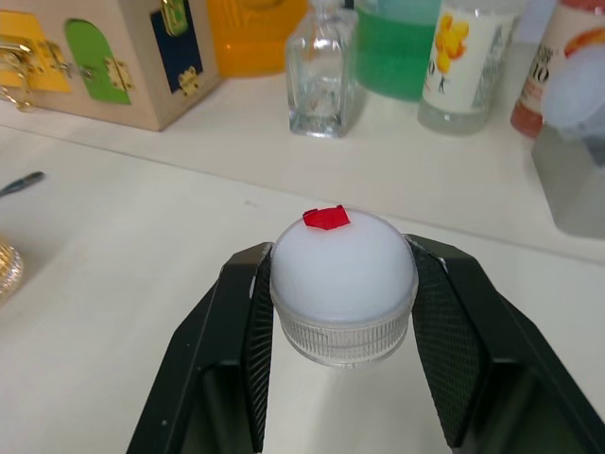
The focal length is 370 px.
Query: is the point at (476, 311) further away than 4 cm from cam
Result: Yes
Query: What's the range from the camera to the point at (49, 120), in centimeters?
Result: About 38.7 cm.
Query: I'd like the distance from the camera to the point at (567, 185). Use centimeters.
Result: Roughly 24.5 cm from the viewpoint.
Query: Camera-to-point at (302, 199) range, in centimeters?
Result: It's roughly 28.6 cm from the lens.
